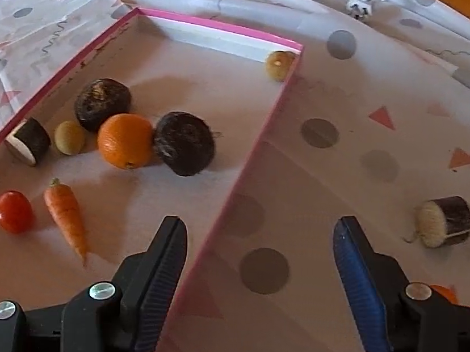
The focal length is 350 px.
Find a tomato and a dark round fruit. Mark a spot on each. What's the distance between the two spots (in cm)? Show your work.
Tomato: pixel (12, 209), depth ≈ 18.6 cm
Dark round fruit: pixel (183, 140), depth ≈ 22.4 cm
Gap in the image plane ≈ 12.3 cm
Depth gap = 22.4 − 18.6 = 3.8 cm
Distance = √(gap in the image plane² + depth gap²) = √(12.3² + 3.8²) = 12.9 cm
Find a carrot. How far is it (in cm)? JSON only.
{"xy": [60, 199], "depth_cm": 19.6}
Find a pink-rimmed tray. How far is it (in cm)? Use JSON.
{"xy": [202, 68], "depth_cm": 31.5}
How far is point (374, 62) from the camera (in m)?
0.33
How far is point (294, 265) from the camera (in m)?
0.21
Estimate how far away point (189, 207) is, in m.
0.22
